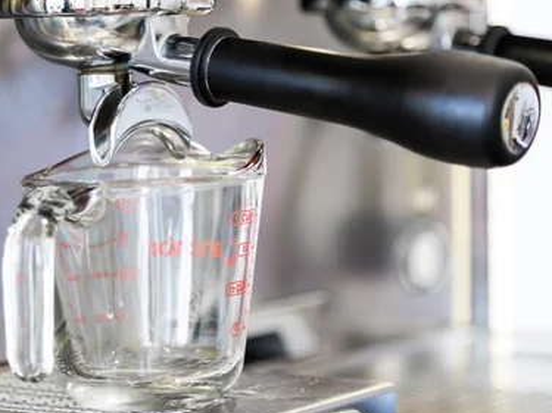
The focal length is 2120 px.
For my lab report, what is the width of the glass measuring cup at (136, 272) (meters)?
0.102
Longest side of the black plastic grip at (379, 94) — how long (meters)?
0.114
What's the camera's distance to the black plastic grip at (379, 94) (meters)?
0.694
